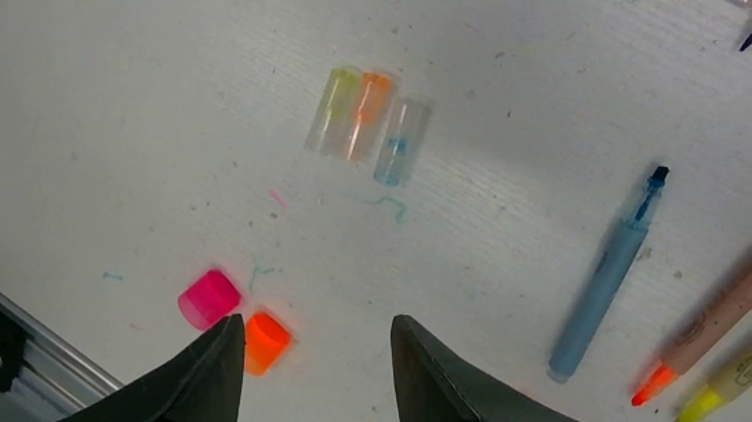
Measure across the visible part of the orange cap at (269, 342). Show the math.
True size ≈ 3.2 cm
Edge pixels: (269, 313), (269, 368)
Apparent size = 368 - 313 = 55 px
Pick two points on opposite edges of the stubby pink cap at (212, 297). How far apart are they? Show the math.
True size ≈ 3.5 cm
Edge pixels: (186, 320), (231, 281)
Apparent size = sqrt((231 - 186)^2 + (320 - 281)^2) = 60 px
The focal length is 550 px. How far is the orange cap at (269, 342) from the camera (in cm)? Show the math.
Distance from the camera = focal length * true size / apparent size = 550 * 3.2 / 55 = 32.0 cm
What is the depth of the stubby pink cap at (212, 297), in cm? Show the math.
Distance from the camera = focal length * true size / apparent size = 550 * 3.5 / 60 = 32.1 cm
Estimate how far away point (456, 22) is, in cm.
21.8
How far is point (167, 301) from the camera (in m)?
0.336
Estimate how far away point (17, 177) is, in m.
0.349
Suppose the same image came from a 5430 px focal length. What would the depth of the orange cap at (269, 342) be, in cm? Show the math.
Distance from the camera = focal length * true size / apparent size = 5430 * 3.2 / 55 = 315.9 cm
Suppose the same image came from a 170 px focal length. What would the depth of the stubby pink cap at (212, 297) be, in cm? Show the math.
Distance from the camera = focal length * true size / apparent size = 170 * 3.5 / 60 = 9.9 cm
